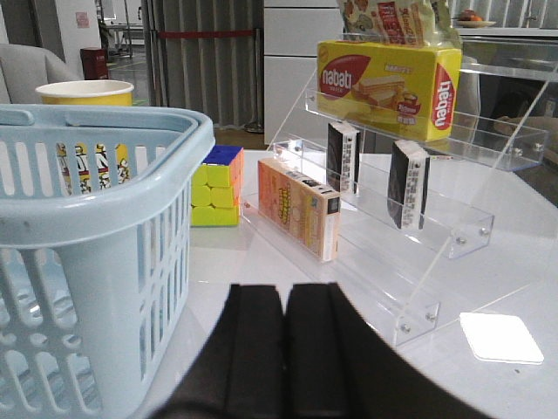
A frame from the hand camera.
Looking at the orange box at x=296, y=208 and the tissue, what sits nearer the lens is the tissue.
Judging from the image, the tissue is about 9 centimeters long.
From the camera's viewpoint, the farther of the colour cube and the white square is the colour cube.
In reality, the nabati box at x=387, y=75 is 9 centimeters wide.
Seen from the camera, the nabati box at x=387, y=75 lies at a depth of 47 centimeters.
